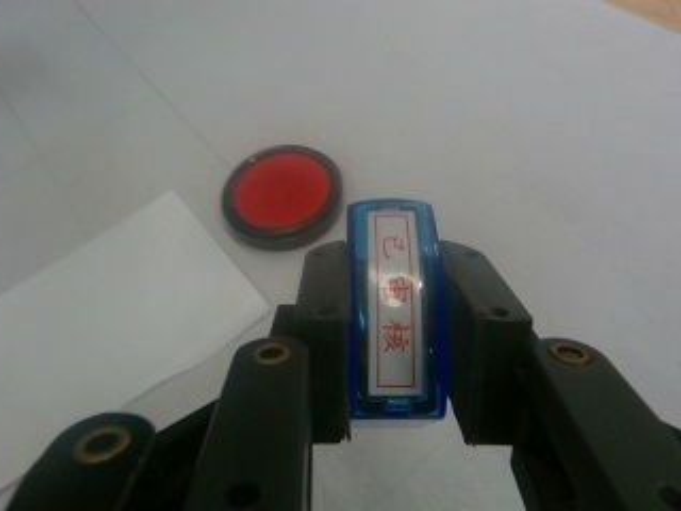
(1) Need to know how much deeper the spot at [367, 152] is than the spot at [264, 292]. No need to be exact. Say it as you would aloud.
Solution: five centimetres
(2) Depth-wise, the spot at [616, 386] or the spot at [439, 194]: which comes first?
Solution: the spot at [616, 386]
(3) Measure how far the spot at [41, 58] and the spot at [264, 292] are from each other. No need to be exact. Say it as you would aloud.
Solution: thirty-one centimetres
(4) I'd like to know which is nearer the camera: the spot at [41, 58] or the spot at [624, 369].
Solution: the spot at [624, 369]
